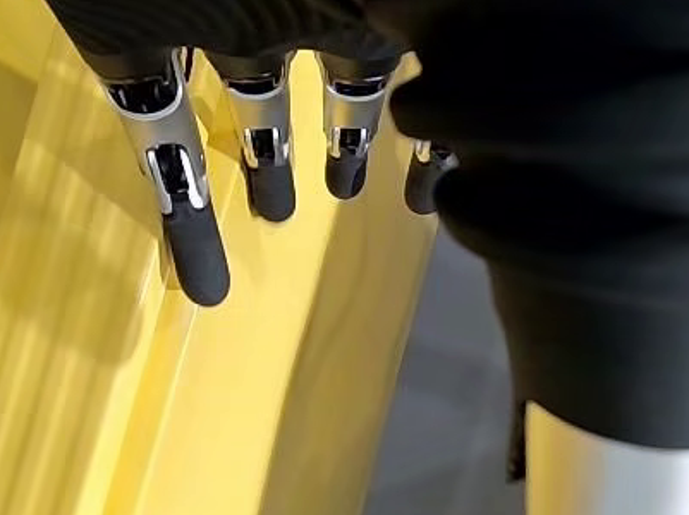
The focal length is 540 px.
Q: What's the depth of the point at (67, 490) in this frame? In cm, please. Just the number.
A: 10.9
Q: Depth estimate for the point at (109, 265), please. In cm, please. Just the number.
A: 11.7
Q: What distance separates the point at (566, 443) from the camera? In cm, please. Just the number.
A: 6.4
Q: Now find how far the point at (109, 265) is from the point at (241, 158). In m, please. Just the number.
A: 0.062
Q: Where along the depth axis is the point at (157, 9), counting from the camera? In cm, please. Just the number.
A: 8.0
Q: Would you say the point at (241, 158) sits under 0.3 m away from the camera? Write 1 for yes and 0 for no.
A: 1
